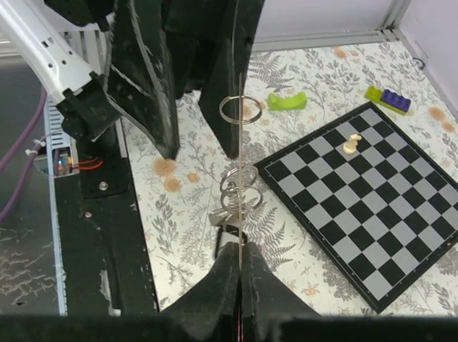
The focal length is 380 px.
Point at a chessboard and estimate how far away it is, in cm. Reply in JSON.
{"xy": [381, 206], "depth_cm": 65.4}
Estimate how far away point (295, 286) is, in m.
0.58
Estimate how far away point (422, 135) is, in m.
0.78
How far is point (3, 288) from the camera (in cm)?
51.5
